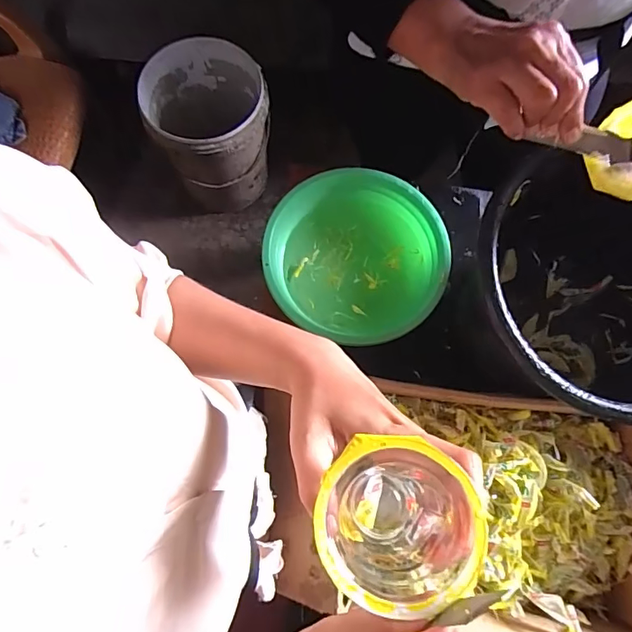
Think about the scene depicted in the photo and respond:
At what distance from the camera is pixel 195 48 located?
1.157 meters

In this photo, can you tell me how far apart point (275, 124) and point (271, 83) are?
129 mm

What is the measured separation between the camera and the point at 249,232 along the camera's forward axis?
1.387m

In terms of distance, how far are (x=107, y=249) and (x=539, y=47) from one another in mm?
330

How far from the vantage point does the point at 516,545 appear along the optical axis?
47.0 cm

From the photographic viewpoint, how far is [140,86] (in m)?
1.095

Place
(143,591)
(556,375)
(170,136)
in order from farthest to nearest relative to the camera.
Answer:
1. (170,136)
2. (556,375)
3. (143,591)

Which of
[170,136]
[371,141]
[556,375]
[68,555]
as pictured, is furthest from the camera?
[371,141]

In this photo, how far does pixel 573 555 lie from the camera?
19.05 inches

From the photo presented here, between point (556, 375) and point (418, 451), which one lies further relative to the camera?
point (556, 375)

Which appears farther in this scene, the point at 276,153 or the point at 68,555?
the point at 276,153

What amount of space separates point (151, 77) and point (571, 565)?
123.2cm

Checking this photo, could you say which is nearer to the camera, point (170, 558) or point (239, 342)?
point (170, 558)

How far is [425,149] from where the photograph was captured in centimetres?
136.4

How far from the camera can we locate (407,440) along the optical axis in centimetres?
21.6

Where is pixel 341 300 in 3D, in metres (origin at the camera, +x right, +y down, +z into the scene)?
(0.034, -0.021, 0.622)

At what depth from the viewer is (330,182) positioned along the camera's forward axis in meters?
0.618

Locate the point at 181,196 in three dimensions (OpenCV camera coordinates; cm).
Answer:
(-39.8, -35.3, 137.0)

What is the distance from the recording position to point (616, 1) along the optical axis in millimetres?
432

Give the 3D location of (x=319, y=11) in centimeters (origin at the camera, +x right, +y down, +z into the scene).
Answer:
(0.7, -69.8, 107.2)

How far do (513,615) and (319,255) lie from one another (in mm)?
474

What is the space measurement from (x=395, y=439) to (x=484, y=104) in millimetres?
277

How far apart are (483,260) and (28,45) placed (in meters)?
1.272
